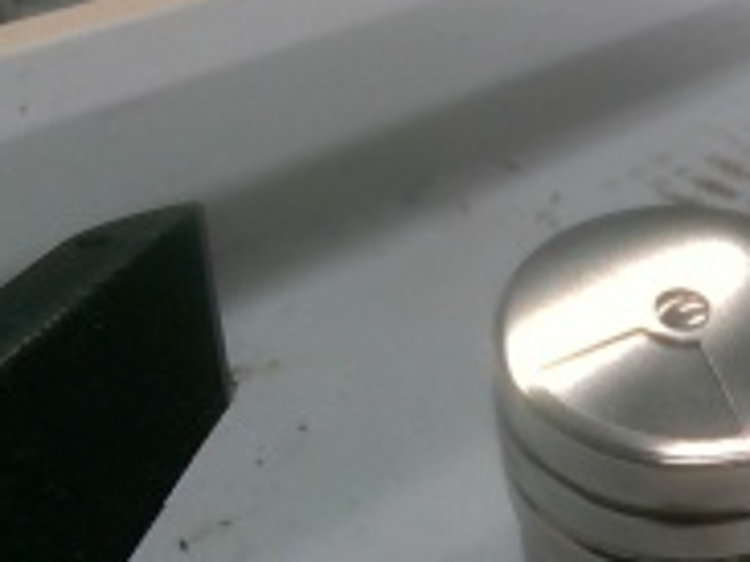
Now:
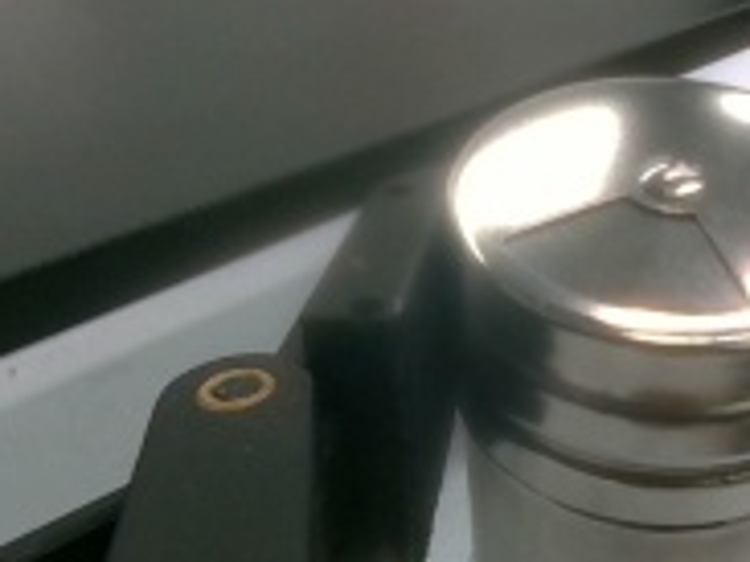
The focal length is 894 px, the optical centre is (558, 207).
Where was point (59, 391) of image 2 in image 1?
[67, 125]
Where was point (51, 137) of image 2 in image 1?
out of view
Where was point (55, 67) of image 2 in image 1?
out of view
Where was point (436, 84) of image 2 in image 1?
out of view
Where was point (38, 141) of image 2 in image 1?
out of view
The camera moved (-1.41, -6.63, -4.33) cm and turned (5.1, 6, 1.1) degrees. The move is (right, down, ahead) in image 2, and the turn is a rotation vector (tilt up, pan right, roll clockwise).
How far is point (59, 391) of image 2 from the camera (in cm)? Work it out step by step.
Same point in image 1: (67, 125)
Lens distortion: small
Without the rotation = (67, 125) rotated by (-5.1, -6, -1.1) degrees = (-61, 213)
Parallax in y = 213 - 391 = -178 px
Pixels from centre = 213 - 207 = 6 px
Depth = (focal length * move down - pixels from centre * move ahead) / parallax = (894 * (-6.63) - 6 * (-4.33)) / (-178) = (-5927.22 - (-25.98)) / (-178) = -5901.24 / (-178) = 33.2 cm
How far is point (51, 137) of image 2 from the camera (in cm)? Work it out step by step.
Same point in image 1: out of view, so can't triangulate
Depth ≈ 17.3 cm
